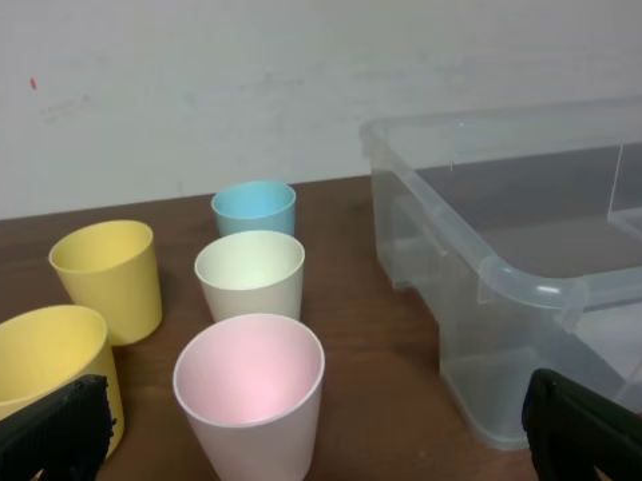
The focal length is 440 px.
- 3D distance between the point at (507, 154) and the point at (72, 146): 502 millimetres
- sensor-to-point at (506, 68) distance: 590 millimetres
- the point at (531, 370)-to-point at (58, 103) depth gap: 279 millimetres
